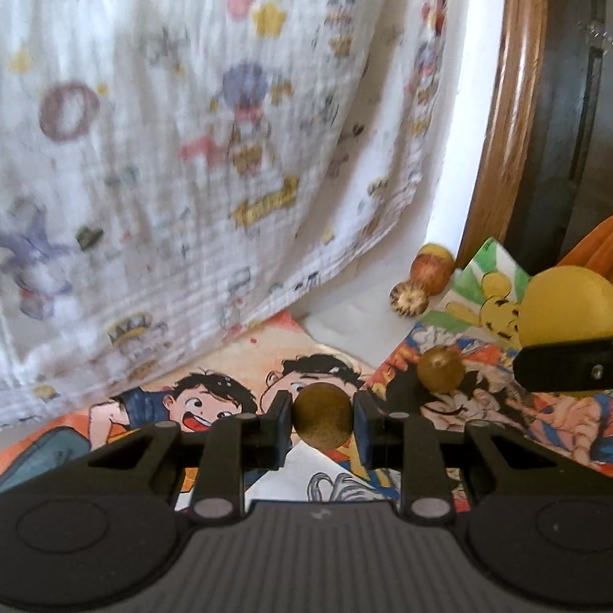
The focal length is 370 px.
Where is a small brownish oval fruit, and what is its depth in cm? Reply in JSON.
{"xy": [323, 406], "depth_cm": 14.1}
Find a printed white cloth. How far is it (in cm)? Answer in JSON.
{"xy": [153, 154], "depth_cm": 19.4}
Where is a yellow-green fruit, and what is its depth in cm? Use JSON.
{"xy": [569, 303], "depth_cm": 11.8}
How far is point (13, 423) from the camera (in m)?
0.186
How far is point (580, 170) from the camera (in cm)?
59.5
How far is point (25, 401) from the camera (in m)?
0.184
